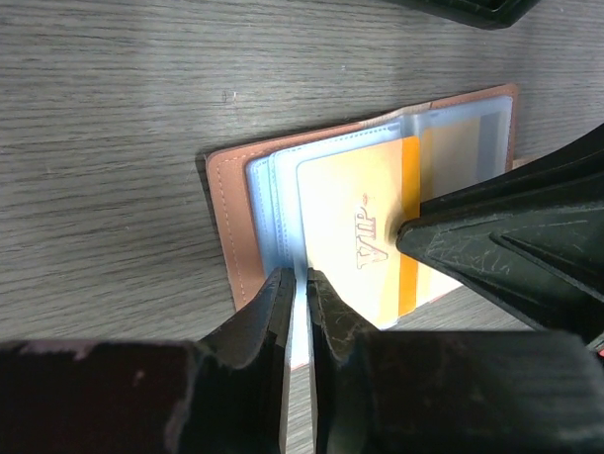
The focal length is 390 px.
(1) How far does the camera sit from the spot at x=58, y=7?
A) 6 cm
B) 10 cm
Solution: B
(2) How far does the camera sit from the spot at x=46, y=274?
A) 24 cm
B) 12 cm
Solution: B
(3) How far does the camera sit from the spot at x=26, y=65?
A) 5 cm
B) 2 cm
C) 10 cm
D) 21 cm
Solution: C
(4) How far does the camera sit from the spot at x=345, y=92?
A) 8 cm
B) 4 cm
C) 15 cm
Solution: C
